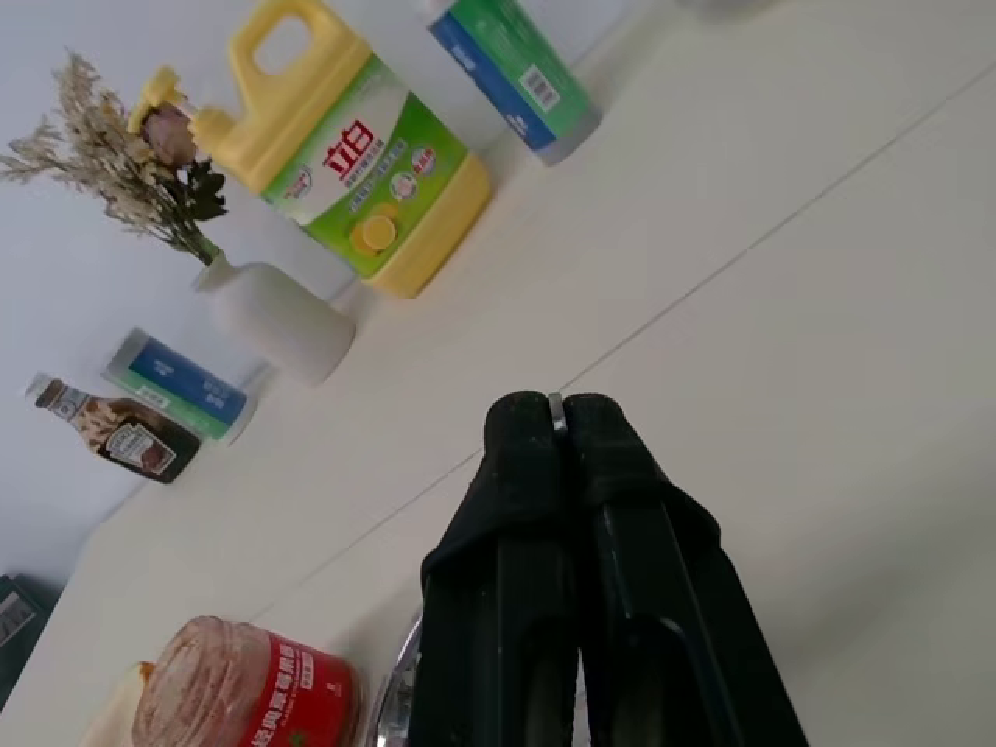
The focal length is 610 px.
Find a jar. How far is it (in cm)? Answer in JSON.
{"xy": [229, 685], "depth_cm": 27.1}
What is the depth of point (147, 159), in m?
0.497
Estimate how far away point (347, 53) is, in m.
0.487
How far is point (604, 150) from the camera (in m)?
0.466
